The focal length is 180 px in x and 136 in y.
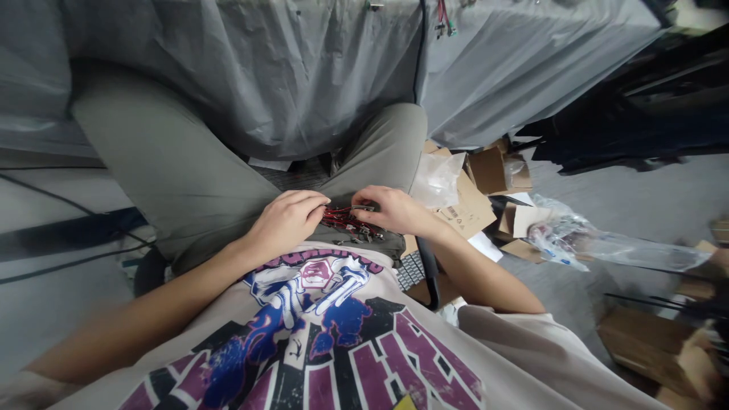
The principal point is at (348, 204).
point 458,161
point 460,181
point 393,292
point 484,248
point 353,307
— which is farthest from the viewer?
point 484,248

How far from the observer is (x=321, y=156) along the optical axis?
0.913m

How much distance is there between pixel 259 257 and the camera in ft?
0.731

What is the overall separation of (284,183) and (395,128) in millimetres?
628

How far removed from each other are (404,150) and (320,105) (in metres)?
0.206

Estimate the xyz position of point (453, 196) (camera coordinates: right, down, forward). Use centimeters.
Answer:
(44.8, -4.5, 76.7)

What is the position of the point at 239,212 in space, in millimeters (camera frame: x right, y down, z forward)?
(-192, 21, 317)

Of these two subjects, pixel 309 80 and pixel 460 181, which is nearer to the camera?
pixel 309 80

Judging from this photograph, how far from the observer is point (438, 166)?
715mm

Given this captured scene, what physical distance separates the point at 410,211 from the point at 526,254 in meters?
1.518

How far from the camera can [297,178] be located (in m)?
0.868

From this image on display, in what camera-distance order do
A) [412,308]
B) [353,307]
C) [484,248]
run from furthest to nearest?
1. [484,248]
2. [412,308]
3. [353,307]

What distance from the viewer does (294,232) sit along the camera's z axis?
24.3 centimetres

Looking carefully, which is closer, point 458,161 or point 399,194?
point 399,194

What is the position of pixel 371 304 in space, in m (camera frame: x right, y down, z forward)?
(0.028, 0.163, 0.221)

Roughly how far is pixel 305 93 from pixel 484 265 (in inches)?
17.72

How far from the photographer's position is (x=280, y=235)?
231mm

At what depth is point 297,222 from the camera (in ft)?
0.793

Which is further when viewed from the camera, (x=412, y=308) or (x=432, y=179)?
(x=432, y=179)

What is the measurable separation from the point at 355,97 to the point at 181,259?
494 mm

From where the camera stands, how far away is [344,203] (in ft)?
1.154

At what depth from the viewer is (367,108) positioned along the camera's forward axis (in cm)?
44.1

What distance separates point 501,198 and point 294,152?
144.6 cm
